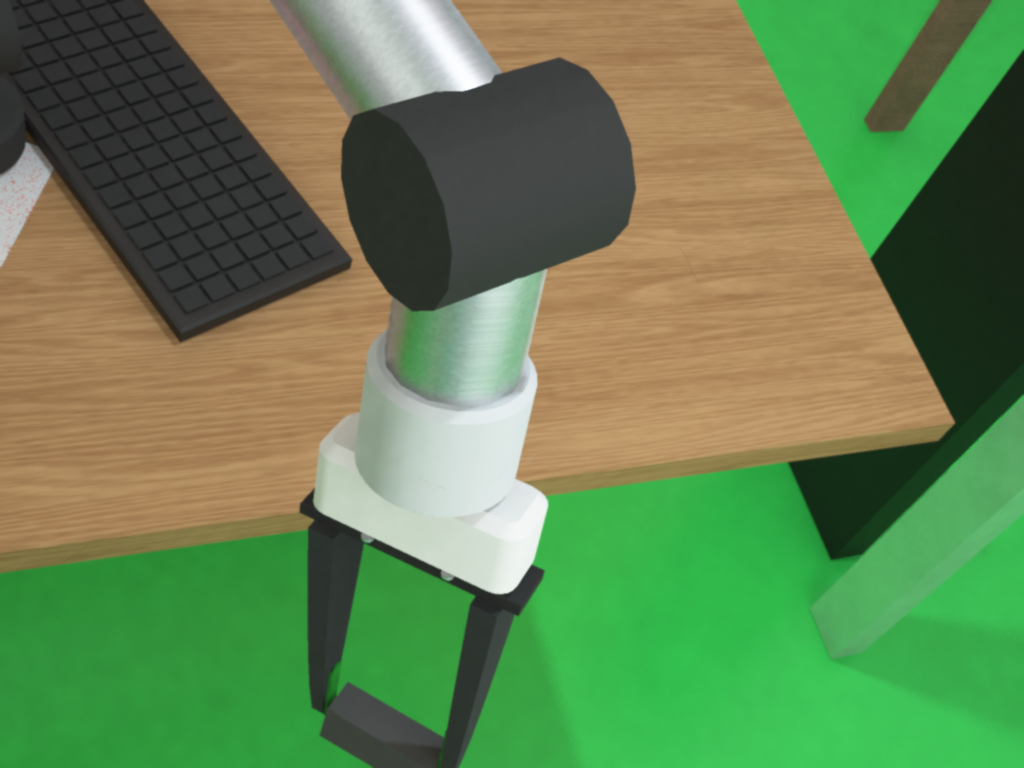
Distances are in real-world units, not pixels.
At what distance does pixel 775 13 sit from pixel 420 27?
7.598 ft

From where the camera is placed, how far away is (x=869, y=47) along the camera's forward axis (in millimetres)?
2580

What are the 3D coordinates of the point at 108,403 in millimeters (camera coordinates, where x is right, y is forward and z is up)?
(-243, 802, -12)

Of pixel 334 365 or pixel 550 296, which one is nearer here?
pixel 334 365

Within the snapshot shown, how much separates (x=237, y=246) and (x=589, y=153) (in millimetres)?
523

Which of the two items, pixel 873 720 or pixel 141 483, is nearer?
pixel 141 483

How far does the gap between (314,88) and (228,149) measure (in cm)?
10.8

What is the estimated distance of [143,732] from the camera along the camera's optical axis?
151.7 centimetres

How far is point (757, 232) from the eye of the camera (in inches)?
40.21

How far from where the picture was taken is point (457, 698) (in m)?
0.528

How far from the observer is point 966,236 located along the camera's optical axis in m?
1.551

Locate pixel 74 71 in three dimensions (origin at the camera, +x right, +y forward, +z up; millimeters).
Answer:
(-302, 919, 216)

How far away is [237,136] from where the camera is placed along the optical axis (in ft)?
3.028

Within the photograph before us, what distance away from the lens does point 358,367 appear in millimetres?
861

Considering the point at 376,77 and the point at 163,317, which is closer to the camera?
the point at 376,77

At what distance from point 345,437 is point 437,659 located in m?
1.213

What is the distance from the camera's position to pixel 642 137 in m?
1.049

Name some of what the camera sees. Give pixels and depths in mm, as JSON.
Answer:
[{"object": "block", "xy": [379, 732], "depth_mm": 570}]
